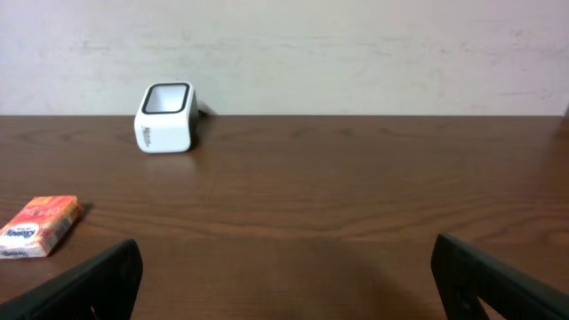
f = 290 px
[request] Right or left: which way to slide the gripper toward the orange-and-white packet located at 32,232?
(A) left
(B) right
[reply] A
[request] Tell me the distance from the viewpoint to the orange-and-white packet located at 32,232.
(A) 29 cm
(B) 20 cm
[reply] A
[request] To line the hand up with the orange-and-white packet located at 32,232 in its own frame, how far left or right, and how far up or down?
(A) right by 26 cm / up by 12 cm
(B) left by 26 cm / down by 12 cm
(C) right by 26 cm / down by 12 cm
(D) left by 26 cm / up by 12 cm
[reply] B
